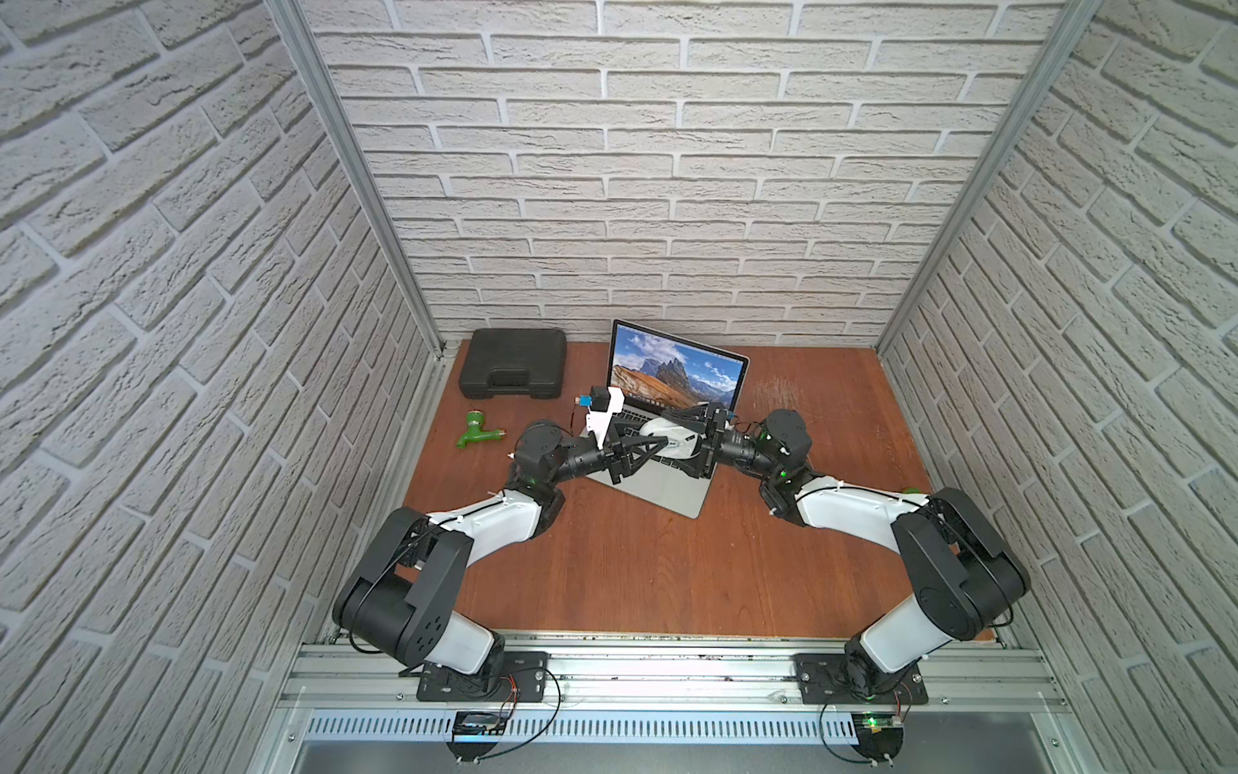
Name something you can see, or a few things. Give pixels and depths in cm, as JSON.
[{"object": "black plastic tool case", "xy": [498, 357], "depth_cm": 113.1}, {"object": "aluminium rail frame", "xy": [649, 689], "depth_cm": 75.5}, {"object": "green plastic toy", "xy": [476, 431], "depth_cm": 104.3}]
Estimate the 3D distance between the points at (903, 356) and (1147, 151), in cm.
61.7
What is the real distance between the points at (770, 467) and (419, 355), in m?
0.925
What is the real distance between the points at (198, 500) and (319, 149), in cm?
59.9
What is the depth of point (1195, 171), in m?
0.557
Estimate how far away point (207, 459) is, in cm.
59.6
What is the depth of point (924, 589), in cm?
48.2
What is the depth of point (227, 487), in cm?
62.7
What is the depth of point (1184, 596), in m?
0.574
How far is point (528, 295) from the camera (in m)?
1.149
